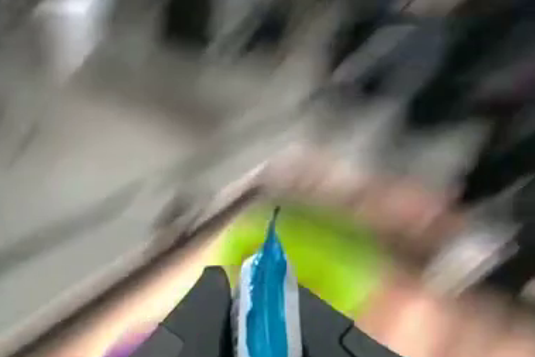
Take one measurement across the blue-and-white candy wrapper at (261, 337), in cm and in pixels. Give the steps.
Actual span ≈ 1.0 cm
Opposite edges: (233, 337), (299, 337)
Span in pixels = 299 − 233 = 66 px
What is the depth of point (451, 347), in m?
0.548
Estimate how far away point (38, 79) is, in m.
3.874
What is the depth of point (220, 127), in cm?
337.2
